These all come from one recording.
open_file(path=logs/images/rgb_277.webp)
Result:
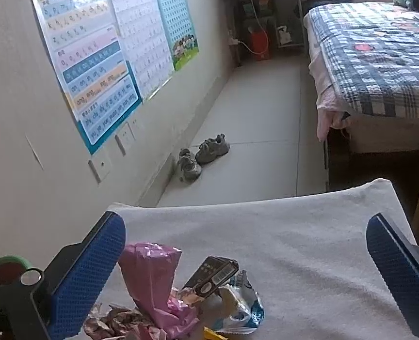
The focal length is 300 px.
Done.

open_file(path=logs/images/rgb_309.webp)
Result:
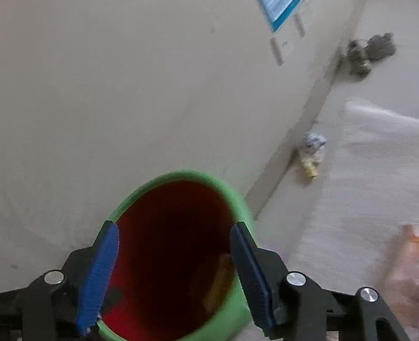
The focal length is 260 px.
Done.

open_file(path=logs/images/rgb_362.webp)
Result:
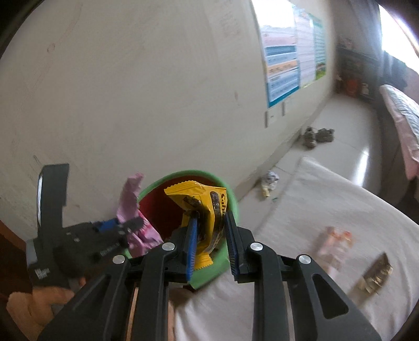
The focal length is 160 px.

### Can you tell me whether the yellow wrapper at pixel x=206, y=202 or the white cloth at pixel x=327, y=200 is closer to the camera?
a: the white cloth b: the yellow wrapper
b

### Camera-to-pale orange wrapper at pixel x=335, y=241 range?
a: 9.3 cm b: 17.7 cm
b

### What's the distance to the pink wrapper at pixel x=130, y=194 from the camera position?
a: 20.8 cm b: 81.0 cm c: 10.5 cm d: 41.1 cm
a

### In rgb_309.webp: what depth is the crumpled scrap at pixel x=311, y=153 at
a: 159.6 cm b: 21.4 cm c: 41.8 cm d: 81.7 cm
d

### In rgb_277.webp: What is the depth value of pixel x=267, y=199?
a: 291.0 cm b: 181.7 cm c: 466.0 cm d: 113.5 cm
d

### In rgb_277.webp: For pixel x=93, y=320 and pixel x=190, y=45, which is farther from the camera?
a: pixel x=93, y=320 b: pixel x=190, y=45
b

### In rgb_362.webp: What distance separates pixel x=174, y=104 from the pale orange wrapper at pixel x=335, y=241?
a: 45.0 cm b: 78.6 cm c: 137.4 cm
a

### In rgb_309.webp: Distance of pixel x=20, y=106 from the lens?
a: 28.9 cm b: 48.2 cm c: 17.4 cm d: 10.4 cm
a

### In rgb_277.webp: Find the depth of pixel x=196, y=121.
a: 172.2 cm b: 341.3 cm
a

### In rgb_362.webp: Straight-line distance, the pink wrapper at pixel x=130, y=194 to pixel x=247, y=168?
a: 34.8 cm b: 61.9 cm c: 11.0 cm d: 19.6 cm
b

